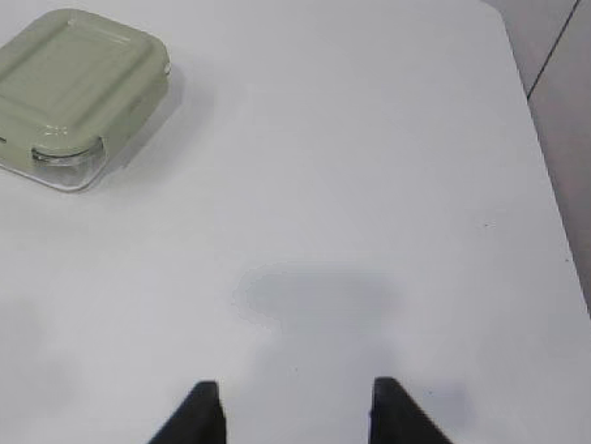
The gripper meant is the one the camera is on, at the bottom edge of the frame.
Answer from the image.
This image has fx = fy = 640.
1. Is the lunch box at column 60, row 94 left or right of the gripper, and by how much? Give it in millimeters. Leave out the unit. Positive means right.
-140
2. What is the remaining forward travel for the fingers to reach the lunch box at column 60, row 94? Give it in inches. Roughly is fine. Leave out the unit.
13
